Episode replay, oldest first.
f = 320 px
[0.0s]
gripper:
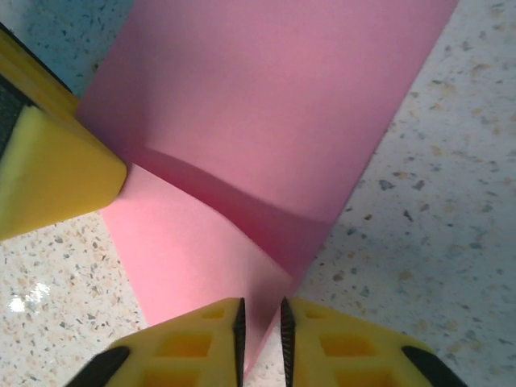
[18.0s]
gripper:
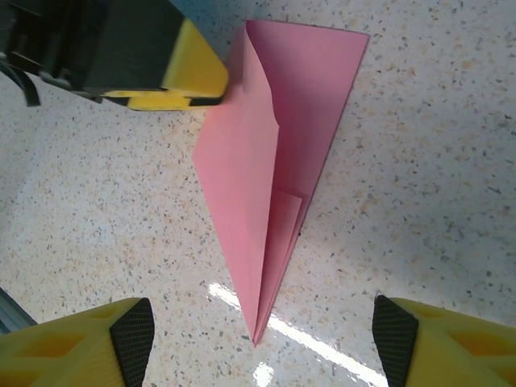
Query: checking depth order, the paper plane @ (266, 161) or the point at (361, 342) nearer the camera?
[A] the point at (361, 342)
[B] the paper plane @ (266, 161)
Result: [A] the point at (361, 342)
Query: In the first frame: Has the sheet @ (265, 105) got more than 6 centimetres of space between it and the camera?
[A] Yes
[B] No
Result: [A] Yes
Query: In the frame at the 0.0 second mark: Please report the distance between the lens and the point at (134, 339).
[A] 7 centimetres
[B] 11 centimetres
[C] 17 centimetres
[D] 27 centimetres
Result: [A] 7 centimetres
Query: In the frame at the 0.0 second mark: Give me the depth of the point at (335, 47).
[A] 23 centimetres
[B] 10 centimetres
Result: [B] 10 centimetres
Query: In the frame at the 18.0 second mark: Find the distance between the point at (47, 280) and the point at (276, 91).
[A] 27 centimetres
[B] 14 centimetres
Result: [A] 27 centimetres
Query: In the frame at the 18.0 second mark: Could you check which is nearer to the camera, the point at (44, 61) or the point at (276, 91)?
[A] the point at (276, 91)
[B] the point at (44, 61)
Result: [B] the point at (44, 61)
